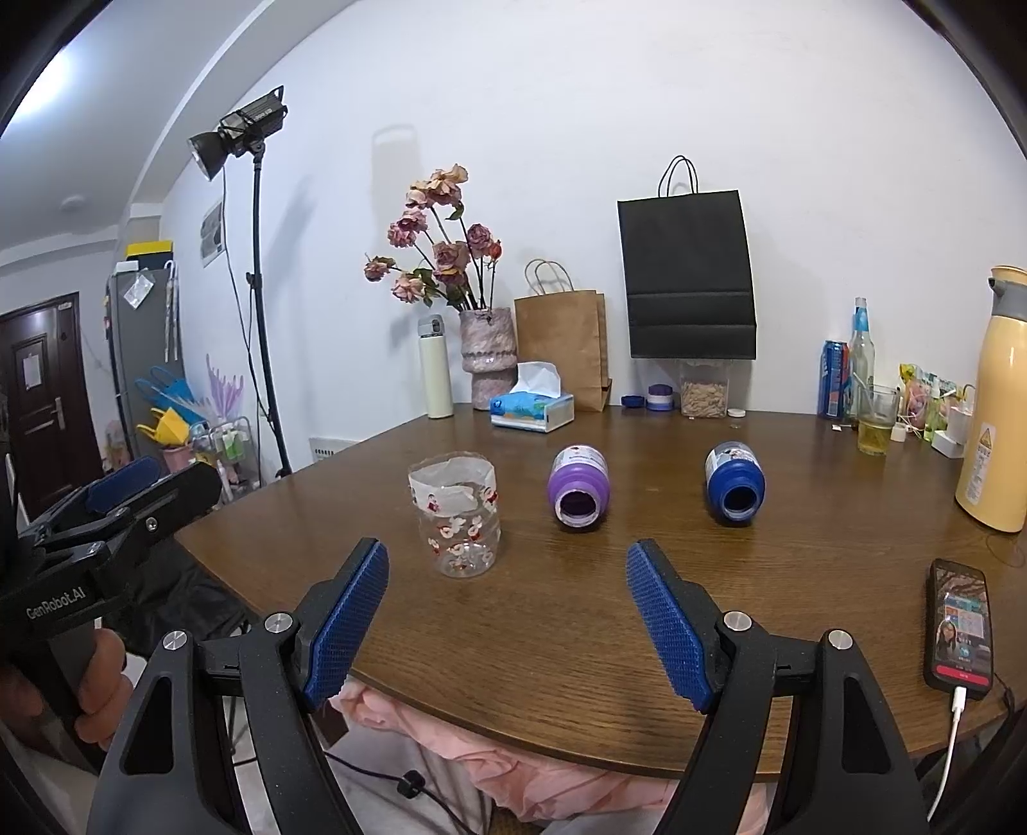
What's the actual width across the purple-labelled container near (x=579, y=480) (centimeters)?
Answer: Around 6.1 centimeters, I'd say.
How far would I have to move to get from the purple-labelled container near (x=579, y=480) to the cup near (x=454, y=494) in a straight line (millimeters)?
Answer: Estimated: 131 millimeters.
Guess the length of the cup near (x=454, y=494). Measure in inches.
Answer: Roughly 4.4 inches at its longest.
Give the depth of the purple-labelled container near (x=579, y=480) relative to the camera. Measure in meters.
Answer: Somewhere near 0.368 meters.
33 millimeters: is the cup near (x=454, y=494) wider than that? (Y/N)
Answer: Y
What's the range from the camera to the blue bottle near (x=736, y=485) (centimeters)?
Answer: The depth is 32.7 centimeters.
